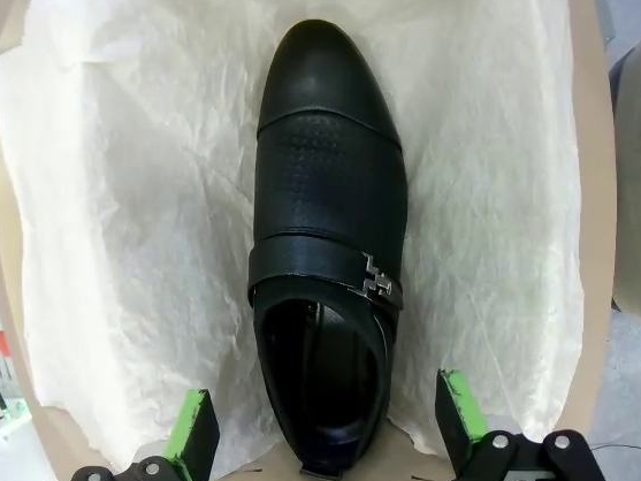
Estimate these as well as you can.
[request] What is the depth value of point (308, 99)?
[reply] about 164 millimeters
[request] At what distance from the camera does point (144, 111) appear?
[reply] about 181 millimeters
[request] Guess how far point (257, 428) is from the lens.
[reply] about 201 millimeters
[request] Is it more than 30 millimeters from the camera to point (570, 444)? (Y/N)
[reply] Y
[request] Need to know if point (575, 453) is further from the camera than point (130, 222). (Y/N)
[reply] N
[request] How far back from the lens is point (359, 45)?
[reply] about 195 millimeters
